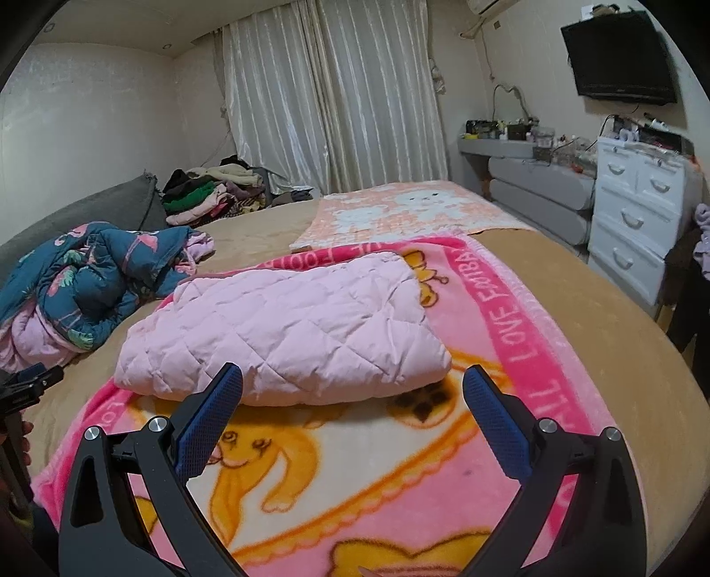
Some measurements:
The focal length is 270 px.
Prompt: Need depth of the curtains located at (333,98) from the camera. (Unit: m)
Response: 2.128 m

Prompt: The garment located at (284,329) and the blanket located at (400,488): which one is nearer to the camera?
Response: The blanket

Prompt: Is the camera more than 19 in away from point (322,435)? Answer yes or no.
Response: No

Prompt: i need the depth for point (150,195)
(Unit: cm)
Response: 164.1 cm

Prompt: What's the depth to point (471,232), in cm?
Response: 74.4 cm

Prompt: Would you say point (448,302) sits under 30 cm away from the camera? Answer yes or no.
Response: No

